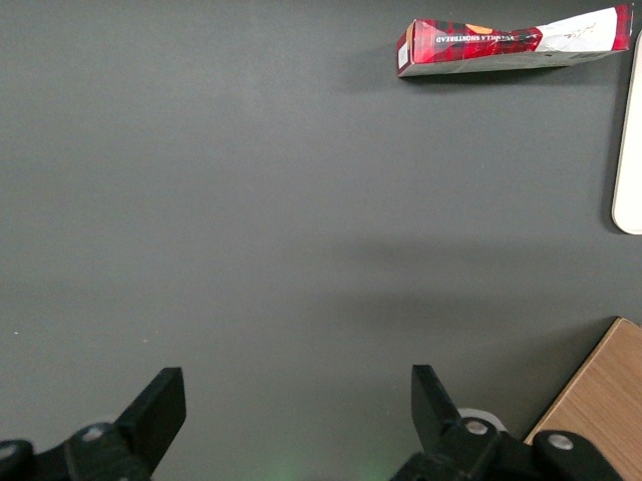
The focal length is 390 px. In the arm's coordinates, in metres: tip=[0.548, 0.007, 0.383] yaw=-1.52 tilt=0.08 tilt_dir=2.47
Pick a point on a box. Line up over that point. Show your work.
Box: pixel (514, 45)
Spot straight below the gripper: (327, 222)
Offset right in the image ≈ 0.184 m
Offset up in the image ≈ 0.191 m
Image right, in the arm's axes = (cos(yaw), sin(yaw)) = (cos(-1.52), sin(-1.52)) = (0.051, -0.999)
Image up, in the arm's axes = (-sin(yaw), cos(yaw)) = (0.999, 0.051)
Move = offset right × image right + offset up × image up = 0.184 × (0.051, -0.999) + 0.191 × (0.999, 0.051) = (0.200, -0.174) m
Target = tip + move = (0.548, 0.007) + (0.200, -0.174) = (0.748, -0.167) m
Distance to move = √(0.200² + (-0.174)²) = 0.265 m
Lined up before the move (within 0.02 m)? 0.265 ≥ 0.02, so no
